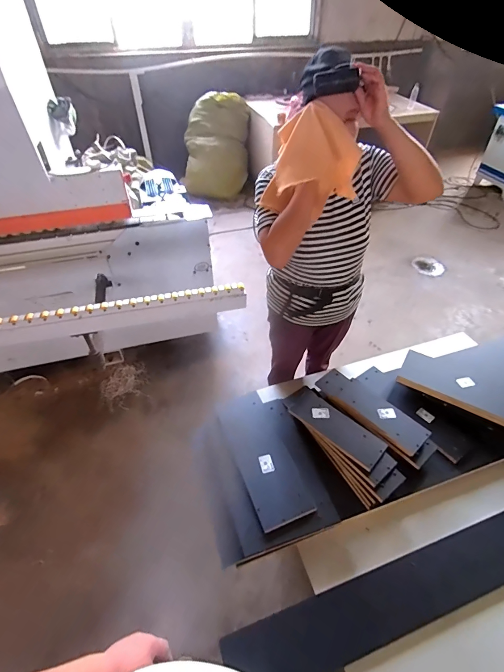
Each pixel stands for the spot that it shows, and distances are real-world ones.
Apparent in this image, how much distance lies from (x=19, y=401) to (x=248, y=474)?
1.624m

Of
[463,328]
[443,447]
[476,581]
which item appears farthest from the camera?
[463,328]

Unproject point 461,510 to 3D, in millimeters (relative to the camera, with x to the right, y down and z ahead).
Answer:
(691, 575, 1164)

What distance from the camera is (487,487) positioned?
1246 mm

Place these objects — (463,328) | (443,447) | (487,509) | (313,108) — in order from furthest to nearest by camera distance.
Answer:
(463,328) > (443,447) > (487,509) > (313,108)

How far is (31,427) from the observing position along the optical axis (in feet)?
6.553

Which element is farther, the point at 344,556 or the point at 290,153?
the point at 344,556

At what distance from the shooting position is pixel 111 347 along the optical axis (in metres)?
2.128

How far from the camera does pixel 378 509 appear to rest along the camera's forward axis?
3.867ft

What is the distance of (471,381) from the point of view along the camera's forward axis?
1.417m

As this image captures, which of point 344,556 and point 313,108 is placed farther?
point 344,556

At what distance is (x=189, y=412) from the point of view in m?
1.948

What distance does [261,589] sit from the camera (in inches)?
45.64

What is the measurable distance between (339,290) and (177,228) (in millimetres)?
964

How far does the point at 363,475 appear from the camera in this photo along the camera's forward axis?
1202 millimetres

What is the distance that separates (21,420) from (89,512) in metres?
0.812

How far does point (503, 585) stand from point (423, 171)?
1279 mm

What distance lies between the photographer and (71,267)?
177.0 centimetres

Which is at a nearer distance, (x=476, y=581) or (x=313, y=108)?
(x=313, y=108)

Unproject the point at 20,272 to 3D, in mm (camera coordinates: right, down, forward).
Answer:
(-1147, -313, 1746)

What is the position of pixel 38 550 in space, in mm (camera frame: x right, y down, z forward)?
(-883, 886, 1455)

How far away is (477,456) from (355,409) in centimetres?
48.1

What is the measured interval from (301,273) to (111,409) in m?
1.437
